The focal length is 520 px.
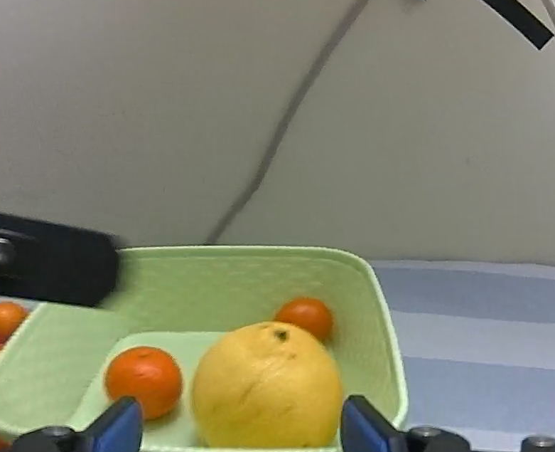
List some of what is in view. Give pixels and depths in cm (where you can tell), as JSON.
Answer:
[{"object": "small orange", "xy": [143, 382], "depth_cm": 23.3}, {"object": "large yellow citrus", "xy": [268, 388]}, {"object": "smaller orange", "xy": [303, 318]}]

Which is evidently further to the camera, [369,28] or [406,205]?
[406,205]

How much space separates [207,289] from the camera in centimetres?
32.0

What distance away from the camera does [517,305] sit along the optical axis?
0.357 m

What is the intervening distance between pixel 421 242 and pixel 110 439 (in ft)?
1.328

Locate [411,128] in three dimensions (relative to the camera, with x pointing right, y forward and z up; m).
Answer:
(0.114, 0.427, 0.083)

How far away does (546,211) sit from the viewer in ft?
1.406

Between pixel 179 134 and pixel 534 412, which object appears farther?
pixel 179 134

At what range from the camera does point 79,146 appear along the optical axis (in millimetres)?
481

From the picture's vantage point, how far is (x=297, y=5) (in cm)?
40.4

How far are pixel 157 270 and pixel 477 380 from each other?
20.4cm

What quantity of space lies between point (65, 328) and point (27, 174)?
11.81 inches

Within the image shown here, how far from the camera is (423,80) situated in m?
0.410

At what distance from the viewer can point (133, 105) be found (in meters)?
0.458

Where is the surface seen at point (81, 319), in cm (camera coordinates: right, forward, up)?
(-11.3, 28.2, -5.3)

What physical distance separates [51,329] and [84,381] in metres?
0.036

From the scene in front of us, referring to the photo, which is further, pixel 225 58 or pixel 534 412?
pixel 225 58

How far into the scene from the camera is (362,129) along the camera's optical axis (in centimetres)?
43.5
